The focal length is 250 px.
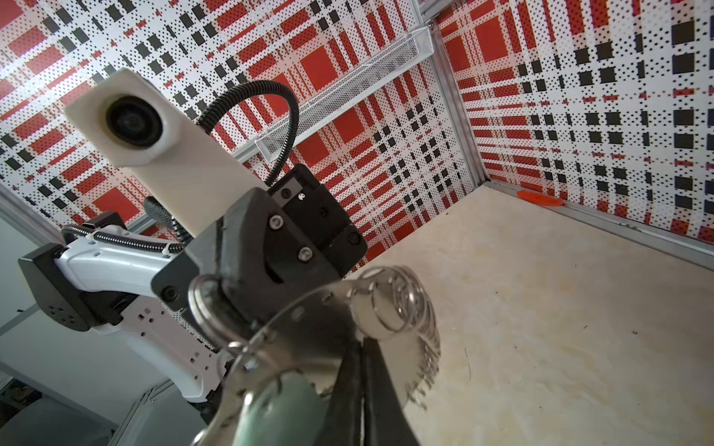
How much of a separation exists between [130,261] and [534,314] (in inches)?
22.09

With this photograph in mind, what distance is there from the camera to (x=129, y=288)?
29.2cm

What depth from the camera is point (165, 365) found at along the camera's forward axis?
0.371 m

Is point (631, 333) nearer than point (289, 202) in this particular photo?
No

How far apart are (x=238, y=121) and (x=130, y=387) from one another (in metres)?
0.888

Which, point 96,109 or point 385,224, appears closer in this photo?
point 96,109

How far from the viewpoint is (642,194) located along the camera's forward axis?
0.430 m

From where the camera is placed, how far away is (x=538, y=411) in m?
0.313

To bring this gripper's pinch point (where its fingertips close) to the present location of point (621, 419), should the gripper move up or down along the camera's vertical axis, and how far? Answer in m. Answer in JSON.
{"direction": "down", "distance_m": 0.156}

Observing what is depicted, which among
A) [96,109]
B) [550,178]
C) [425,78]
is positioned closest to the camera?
[96,109]

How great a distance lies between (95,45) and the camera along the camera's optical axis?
1.699ft

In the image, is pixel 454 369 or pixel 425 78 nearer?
pixel 454 369

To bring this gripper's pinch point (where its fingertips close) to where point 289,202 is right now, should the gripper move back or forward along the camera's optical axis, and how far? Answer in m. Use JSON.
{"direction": "forward", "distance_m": 0.057}

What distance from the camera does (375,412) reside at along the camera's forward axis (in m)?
0.062

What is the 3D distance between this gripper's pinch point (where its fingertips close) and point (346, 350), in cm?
1.4

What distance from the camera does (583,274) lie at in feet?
1.342

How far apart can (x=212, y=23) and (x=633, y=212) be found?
3.008 feet

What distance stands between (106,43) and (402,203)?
2.539 ft

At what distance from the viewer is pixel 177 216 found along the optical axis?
132mm

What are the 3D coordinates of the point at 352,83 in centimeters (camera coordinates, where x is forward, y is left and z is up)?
(61.3, 2.0, 30.9)

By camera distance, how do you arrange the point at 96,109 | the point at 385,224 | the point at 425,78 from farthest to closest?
the point at 385,224
the point at 425,78
the point at 96,109

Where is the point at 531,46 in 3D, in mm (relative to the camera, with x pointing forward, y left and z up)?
(449, -306, 289)

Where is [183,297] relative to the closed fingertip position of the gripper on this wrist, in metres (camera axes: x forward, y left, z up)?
(0.033, 0.089, 0.013)

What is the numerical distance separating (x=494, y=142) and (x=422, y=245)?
0.325 metres

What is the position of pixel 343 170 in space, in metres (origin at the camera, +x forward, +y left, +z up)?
(0.716, 0.048, 0.129)

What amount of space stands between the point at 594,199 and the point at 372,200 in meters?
0.511

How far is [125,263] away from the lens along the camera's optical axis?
28.4 cm
